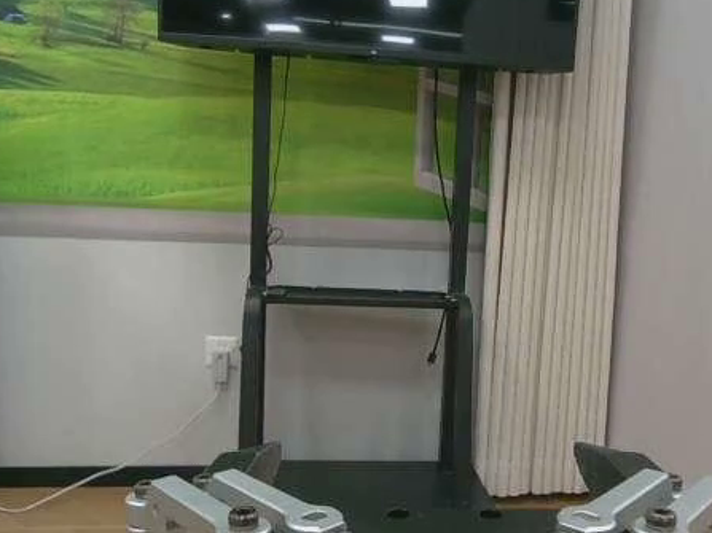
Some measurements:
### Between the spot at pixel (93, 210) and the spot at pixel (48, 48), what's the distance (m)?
~0.41 m.

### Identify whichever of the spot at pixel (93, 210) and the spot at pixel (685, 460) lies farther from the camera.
The spot at pixel (93, 210).

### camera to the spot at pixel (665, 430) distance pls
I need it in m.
~1.45 m.

